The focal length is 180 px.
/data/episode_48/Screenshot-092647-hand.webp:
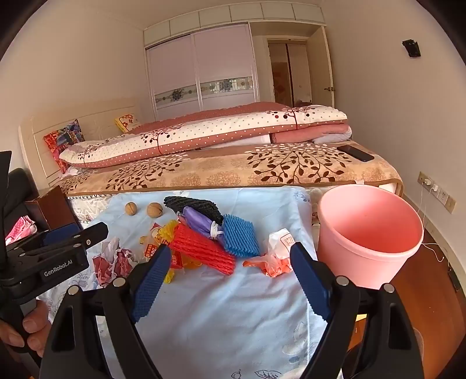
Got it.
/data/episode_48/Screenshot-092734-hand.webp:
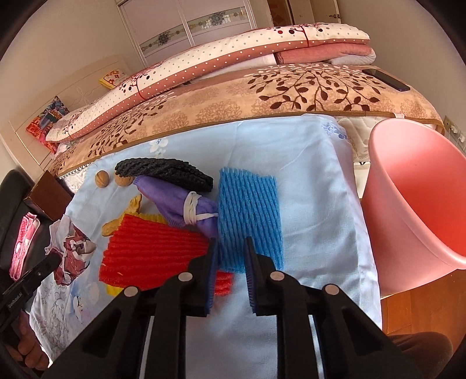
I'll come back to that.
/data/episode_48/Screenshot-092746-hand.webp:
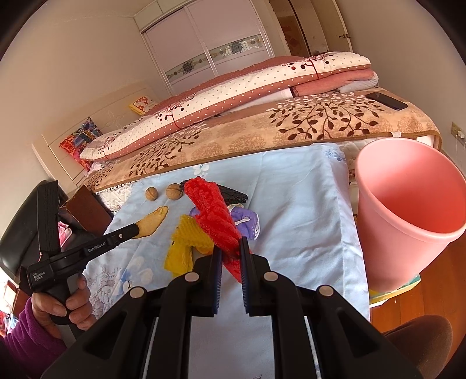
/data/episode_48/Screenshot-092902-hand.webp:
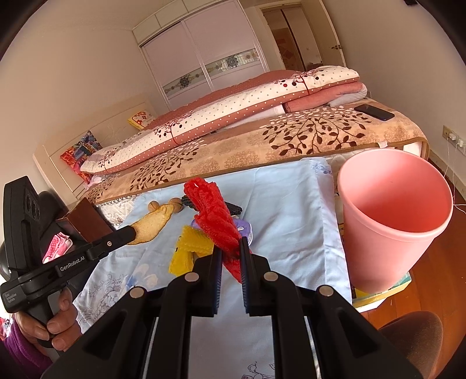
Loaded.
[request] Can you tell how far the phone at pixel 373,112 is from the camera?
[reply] Somewhere near 39.4 centimeters.
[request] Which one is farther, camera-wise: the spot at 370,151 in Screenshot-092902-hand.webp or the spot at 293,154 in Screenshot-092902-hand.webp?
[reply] The spot at 293,154 in Screenshot-092902-hand.webp, I'd say.
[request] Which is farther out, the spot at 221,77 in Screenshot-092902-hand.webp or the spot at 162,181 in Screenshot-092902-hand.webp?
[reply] the spot at 221,77 in Screenshot-092902-hand.webp
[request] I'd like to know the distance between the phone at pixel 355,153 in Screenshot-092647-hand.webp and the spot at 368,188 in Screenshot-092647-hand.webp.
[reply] About 28.3 centimeters apart.
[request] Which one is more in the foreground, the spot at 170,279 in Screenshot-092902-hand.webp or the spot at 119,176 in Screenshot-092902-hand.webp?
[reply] Going with the spot at 170,279 in Screenshot-092902-hand.webp.
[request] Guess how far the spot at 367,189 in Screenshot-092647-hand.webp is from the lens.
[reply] Estimated at 31.5 centimeters.
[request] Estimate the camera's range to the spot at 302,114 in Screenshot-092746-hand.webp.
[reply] The depth is 43.2 centimeters.
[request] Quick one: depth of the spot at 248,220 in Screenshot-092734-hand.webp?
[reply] 13.6 centimeters or so.
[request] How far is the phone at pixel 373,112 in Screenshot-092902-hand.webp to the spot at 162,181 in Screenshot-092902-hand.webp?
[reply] Looks like 77.3 centimeters.
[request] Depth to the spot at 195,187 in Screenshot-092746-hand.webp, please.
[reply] It's about 13.3 centimeters away.
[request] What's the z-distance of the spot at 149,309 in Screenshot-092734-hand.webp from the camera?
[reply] That's 6.2 centimeters.
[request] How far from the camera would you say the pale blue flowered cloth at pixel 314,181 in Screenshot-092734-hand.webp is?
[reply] Approximately 16.7 centimeters.
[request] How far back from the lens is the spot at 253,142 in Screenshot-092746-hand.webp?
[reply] It's about 45.9 centimeters away.
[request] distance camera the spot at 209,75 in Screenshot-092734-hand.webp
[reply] 50.2 centimeters or so.
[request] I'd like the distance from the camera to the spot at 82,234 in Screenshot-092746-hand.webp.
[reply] Around 73.2 centimeters.
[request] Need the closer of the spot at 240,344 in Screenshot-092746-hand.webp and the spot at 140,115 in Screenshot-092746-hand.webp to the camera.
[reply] The spot at 240,344 in Screenshot-092746-hand.webp is in front.
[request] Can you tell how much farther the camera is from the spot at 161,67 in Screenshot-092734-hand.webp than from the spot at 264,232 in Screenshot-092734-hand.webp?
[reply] About 34.2 centimeters.
